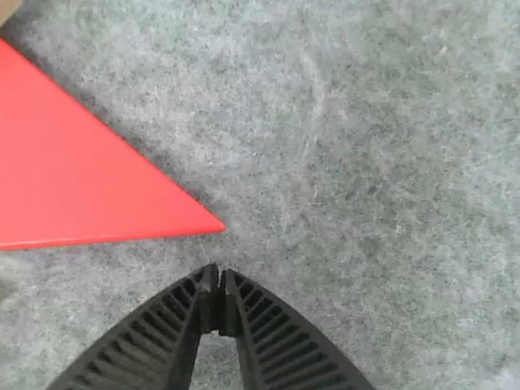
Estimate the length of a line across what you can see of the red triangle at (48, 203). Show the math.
Actual size: about 4.4 cm
Endpoints: (11, 249), (110, 129)
Size in the image = sqrt((110 - 11)^2 + (249 - 129)^2) = 156 px
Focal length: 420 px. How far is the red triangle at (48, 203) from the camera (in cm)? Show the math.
Depth = focal length * actual size / size in the image = 420 * 4.4 / 156 = 11.8 cm
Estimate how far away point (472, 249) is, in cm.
14.9
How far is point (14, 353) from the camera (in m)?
0.13
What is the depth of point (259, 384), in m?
0.08
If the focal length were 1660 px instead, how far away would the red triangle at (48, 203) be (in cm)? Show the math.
Depth = focal length * actual size / size in the image = 1660 * 4.4 / 156 = 46.8 cm
